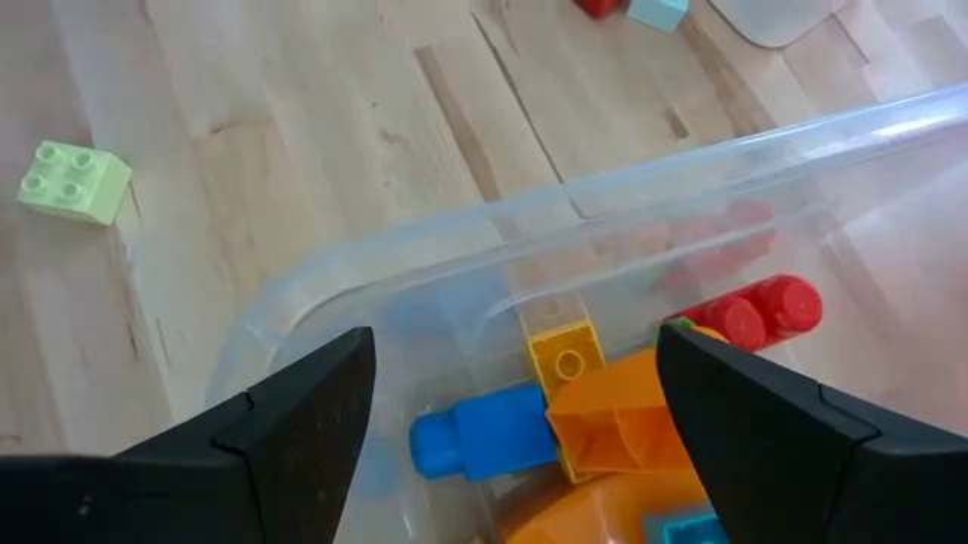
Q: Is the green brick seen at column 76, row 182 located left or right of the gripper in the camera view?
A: left
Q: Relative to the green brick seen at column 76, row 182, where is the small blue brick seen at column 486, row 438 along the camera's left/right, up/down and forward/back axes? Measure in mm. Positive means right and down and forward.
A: [192, 110, -28]
